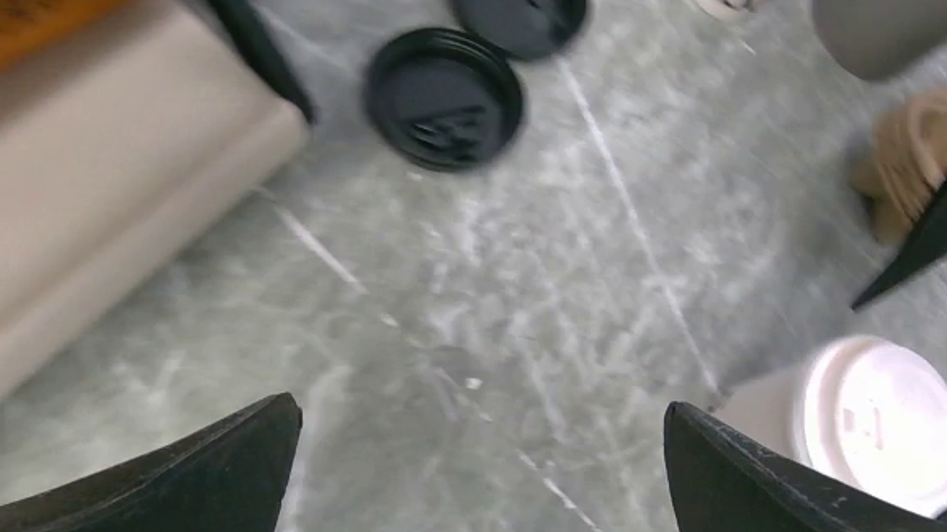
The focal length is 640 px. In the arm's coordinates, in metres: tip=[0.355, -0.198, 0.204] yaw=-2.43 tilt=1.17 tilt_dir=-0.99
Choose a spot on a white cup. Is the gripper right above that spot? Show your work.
White cup: pixel (862, 414)
Going straight down, the gripper lands at: (383, 466)
Error right in the picture: about 0.193 m
Error up in the picture: about 0.021 m
Picture right, in the arm's axes = (cos(yaw), sin(yaw)) = (cos(-2.43), sin(-2.43)) = (-0.757, -0.653)
Picture up, in the arm's axes = (-sin(yaw), cos(yaw)) = (0.653, -0.757)
Move = error right * picture right + error up * picture up = 0.193 * (-0.757, -0.653) + 0.021 * (0.653, -0.757) = (-0.132, -0.142) m
Goal = tip + move = (0.355, -0.198) + (-0.132, -0.142) = (0.223, -0.340) m
Distance to move = sqrt((-0.132)^2 + (-0.142)^2) = 0.194 m
Lined up (within 0.02 m)? 0.194 >= 0.02, so no
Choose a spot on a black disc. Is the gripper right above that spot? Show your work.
Black disc: pixel (445, 95)
Going straight down, the gripper lands at: (383, 466)
Error right in the picture: about 0.020 m
Error up in the picture: about 0.212 m
Picture right, in the arm's axes = (cos(yaw), sin(yaw)) = (cos(-2.43), sin(-2.43)) = (-0.757, -0.653)
Picture up, in the arm's axes = (-sin(yaw), cos(yaw)) = (0.653, -0.757)
Move = error right * picture right + error up * picture up = 0.020 * (-0.757, -0.653) + 0.212 * (0.653, -0.757) = (0.123, -0.174) m
Goal = tip + move = (0.355, -0.198) + (0.123, -0.174) = (0.478, -0.372) m
Distance to move = sqrt(0.123^2 + (-0.174)^2) = 0.213 m
Lined up (within 0.02 m)? 0.213 >= 0.02, so no
